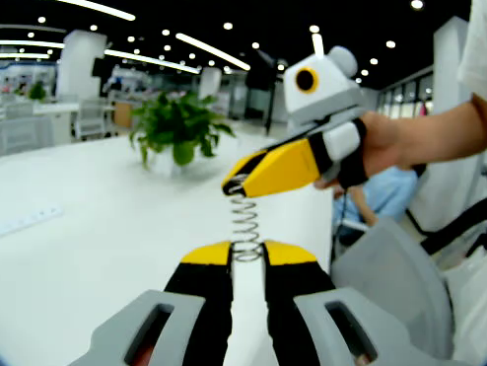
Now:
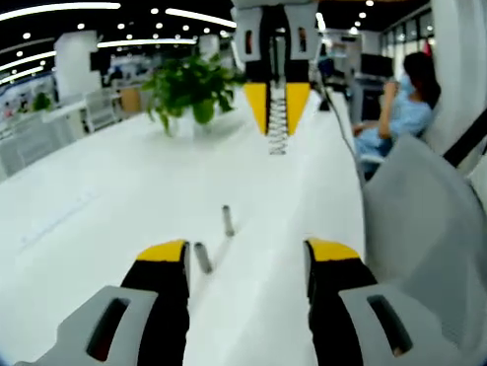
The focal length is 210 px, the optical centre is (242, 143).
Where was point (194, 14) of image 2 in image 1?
[203, 44]
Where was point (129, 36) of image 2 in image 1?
[136, 51]
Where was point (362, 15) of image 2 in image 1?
[364, 72]
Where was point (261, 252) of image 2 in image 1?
hidden
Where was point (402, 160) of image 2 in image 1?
[378, 243]
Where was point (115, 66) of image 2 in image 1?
[117, 77]
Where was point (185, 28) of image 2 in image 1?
[192, 56]
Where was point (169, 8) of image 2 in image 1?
[180, 33]
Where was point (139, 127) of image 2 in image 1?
[122, 151]
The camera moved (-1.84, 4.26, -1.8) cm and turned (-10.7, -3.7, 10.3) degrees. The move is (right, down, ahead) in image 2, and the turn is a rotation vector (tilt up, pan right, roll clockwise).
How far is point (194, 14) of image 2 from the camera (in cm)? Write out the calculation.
Same point in image 1: (203, 44)
Lens distortion: too large to triangulate
Depth ≈ 472.0 cm
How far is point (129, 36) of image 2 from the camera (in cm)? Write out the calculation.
Same point in image 1: (136, 51)
Lens distortion: too large to triangulate
Depth ≈ 482.9 cm
